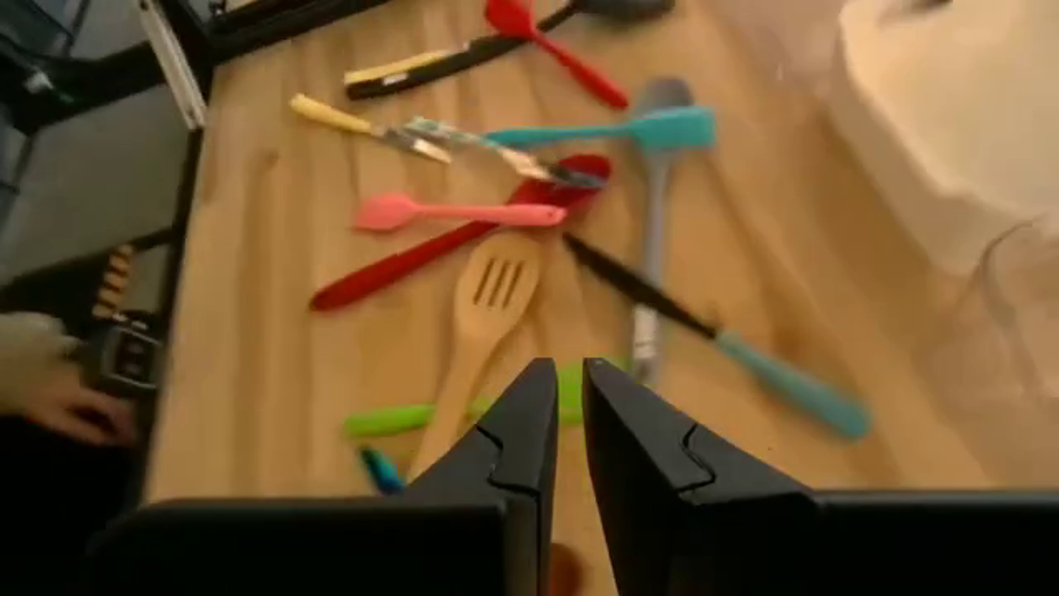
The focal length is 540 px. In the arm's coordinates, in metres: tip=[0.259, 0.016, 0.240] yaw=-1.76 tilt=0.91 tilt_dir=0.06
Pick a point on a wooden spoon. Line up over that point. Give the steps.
Wooden spoon: at (502, 272)
Where the gripper would land: (669, 522)
Offset right in the picture: about -0.105 m
Offset up in the picture: about 0.186 m
Picture right, in the arm's axes = (cos(yaw), sin(yaw)) = (cos(-1.76), sin(-1.76)) = (-0.188, -0.982)
Picture up, in the arm's axes = (-sin(yaw), cos(yaw)) = (0.982, -0.188)
Move = offset right * picture right + offset up * picture up = -0.105 * (-0.188, -0.982) + 0.186 * (0.982, -0.188) = (0.202, 0.068) m
Target = tip + move = (0.259, 0.016) + (0.202, 0.068) = (0.461, 0.084) m
Distance to move = sqrt(0.202^2 + 0.068^2) = 0.213 m
Lined up to begin with (within 0.02 m)? 0.213 >= 0.02, so no
